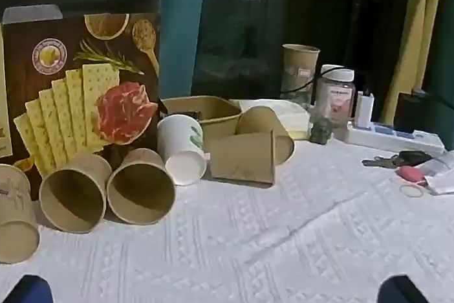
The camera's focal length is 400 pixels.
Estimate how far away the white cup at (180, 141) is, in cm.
57.0
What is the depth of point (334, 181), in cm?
56.3
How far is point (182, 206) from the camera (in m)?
0.48
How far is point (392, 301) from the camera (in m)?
0.10
